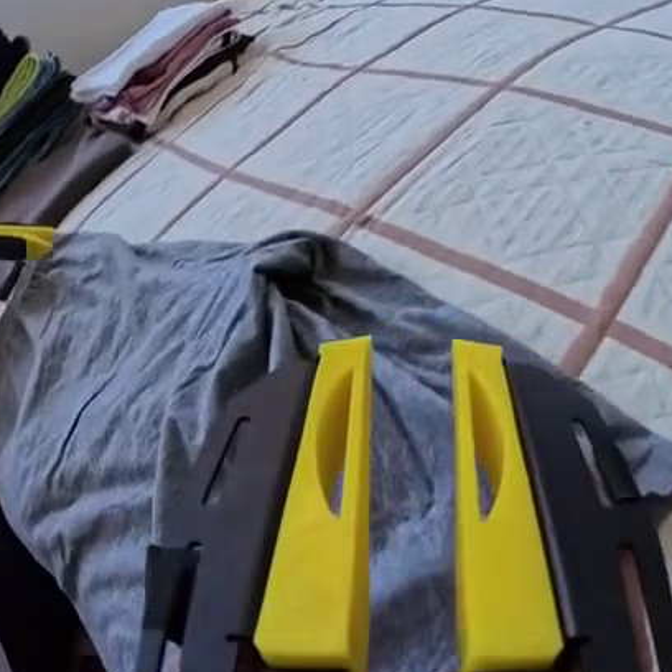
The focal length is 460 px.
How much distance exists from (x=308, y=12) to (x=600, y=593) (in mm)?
943

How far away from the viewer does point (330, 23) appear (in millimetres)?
659

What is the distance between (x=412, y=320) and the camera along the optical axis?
251 mm

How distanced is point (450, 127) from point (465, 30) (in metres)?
0.237

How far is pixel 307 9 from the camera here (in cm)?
76.4

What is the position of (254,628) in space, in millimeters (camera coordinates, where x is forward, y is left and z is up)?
(60, 14, -42)

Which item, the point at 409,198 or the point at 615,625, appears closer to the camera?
the point at 615,625

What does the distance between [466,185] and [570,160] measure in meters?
0.080

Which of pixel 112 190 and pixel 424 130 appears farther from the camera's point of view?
pixel 112 190

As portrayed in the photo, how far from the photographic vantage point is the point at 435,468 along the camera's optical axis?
0.192 m

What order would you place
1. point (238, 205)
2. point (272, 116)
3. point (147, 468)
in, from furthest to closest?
point (272, 116), point (238, 205), point (147, 468)

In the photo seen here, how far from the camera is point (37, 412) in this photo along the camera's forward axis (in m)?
0.359

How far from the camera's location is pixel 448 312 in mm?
251

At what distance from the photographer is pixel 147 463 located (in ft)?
0.896

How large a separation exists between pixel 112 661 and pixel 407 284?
0.304 meters

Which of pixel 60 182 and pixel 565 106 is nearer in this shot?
pixel 565 106

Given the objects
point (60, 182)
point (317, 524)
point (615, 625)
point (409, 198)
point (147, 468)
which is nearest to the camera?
point (615, 625)

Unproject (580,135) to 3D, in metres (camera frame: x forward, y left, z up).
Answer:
(0.314, -0.182, 0.164)

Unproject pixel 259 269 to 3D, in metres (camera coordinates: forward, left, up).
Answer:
(0.293, 0.049, 0.042)

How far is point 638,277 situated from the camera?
0.747 feet

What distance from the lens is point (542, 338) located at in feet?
0.755

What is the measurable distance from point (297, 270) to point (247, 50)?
0.618 m

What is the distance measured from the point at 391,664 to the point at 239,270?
0.249m
